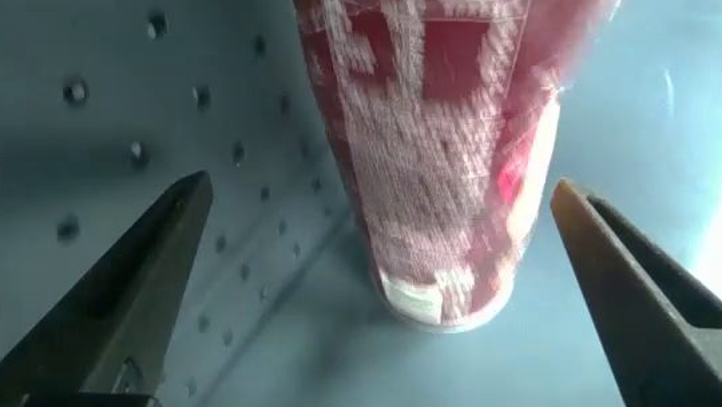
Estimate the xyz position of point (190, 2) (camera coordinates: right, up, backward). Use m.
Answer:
(-0.043, 0.051, -0.111)

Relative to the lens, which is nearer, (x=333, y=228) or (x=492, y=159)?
(x=492, y=159)

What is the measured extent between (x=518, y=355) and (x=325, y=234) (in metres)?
0.104

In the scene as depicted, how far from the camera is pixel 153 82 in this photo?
0.364ft

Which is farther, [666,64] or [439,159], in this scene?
[666,64]

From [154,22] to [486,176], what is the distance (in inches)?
3.47

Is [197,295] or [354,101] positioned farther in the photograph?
[197,295]

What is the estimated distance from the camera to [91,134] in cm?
10.3

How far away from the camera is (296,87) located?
158 mm

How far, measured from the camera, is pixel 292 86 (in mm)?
157

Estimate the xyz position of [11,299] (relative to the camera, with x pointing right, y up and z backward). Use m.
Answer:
(-0.085, -0.023, -0.102)

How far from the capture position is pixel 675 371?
3.12 inches

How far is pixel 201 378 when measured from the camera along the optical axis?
0.601 ft

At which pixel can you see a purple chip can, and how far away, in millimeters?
(439, 143), 96 millimeters

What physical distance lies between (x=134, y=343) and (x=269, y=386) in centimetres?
12.0

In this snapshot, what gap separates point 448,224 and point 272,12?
8.3 centimetres

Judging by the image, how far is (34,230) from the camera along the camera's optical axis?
0.100 m

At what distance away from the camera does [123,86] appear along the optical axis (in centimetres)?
10.5
